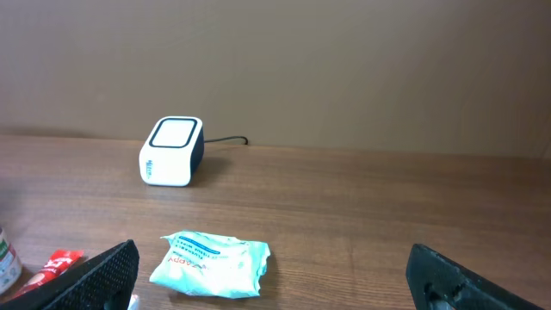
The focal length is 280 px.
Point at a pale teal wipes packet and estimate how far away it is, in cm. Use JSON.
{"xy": [213, 265], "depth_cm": 28.7}
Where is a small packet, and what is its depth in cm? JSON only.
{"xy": [64, 257], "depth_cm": 31.7}
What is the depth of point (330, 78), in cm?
56.1
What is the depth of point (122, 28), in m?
0.558
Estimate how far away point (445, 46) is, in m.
0.512
